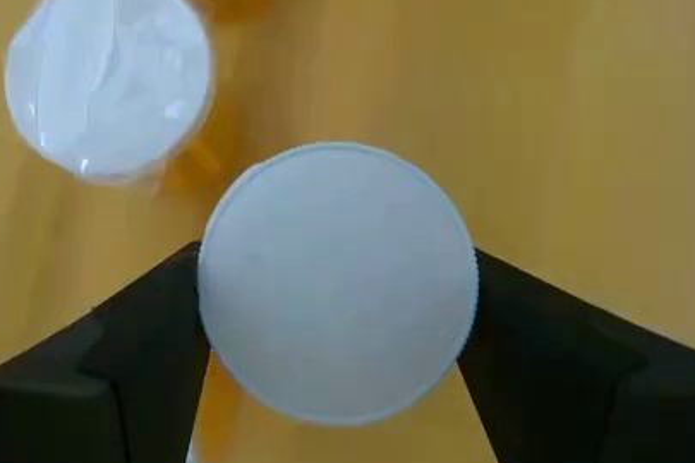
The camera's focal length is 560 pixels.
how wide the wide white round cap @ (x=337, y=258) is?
About 4.5 centimeters across.

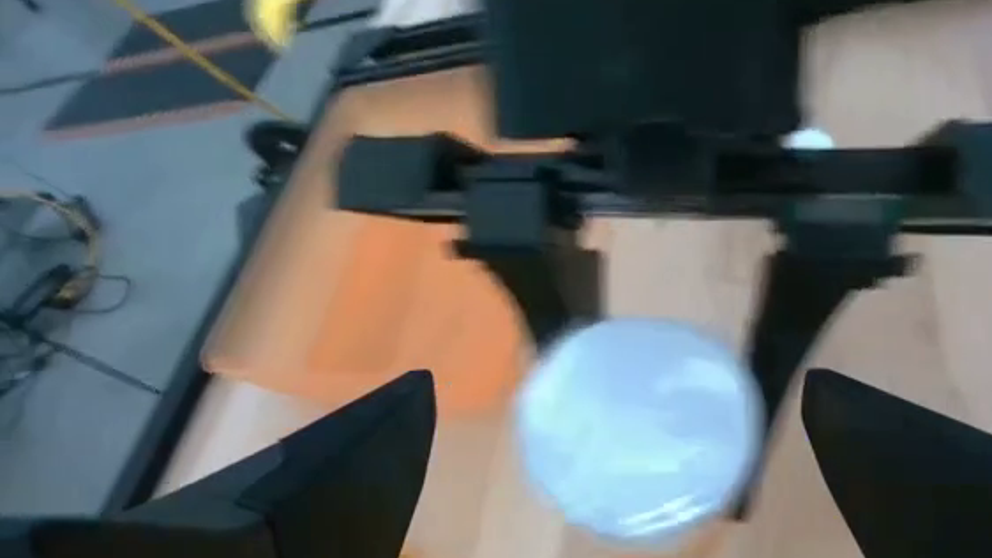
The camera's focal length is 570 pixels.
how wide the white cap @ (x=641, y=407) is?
About 4.4 centimeters across.

